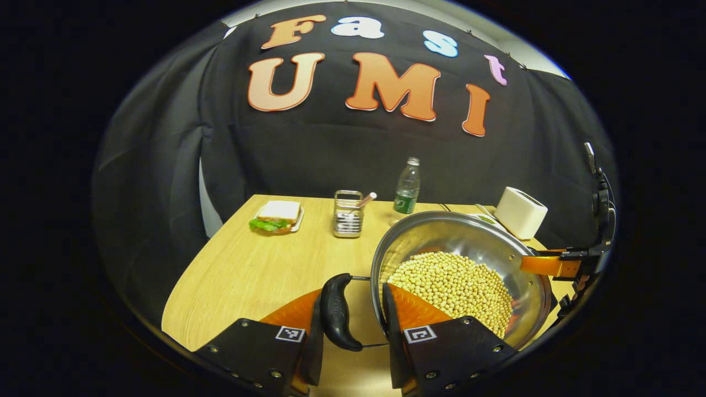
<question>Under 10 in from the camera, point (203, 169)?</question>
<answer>No.</answer>
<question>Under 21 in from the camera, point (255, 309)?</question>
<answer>Yes.</answer>
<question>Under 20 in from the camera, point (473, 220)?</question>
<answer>Yes.</answer>
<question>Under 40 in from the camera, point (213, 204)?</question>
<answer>Yes.</answer>
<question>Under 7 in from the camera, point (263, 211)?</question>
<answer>No.</answer>
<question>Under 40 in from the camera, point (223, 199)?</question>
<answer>Yes.</answer>
